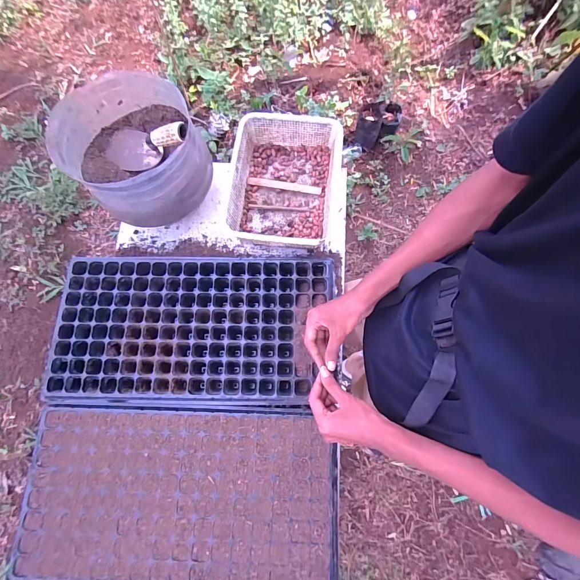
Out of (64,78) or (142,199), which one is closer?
(142,199)

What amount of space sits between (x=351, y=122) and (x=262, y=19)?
72.3cm

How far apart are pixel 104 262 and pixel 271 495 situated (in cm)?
53.8

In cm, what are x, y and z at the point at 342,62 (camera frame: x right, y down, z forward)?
(25.7, -111.7, 160.5)

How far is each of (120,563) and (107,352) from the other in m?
0.339

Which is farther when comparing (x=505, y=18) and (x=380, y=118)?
(x=505, y=18)

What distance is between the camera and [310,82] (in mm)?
1578

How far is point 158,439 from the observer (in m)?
0.572

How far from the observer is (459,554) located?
1.206 m

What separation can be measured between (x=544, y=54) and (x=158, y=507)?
246.0cm

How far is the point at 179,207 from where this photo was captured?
64.5cm

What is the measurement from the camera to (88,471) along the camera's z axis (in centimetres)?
55.7

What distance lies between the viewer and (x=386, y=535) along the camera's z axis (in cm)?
123.4

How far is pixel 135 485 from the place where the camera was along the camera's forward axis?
1.814ft

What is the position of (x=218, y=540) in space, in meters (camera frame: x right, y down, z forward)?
(-0.115, 0.405, 0.531)

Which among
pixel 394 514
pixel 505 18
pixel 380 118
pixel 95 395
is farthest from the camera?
pixel 505 18

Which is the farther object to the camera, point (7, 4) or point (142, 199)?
point (7, 4)

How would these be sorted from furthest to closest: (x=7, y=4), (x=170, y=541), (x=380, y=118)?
1. (x=7, y=4)
2. (x=380, y=118)
3. (x=170, y=541)

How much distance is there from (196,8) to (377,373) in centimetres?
198.1

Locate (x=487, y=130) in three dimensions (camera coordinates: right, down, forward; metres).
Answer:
(0.977, -0.792, 1.623)

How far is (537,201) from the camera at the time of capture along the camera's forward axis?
29.6cm

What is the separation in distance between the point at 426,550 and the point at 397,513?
158 millimetres

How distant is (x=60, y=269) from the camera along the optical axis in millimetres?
1397
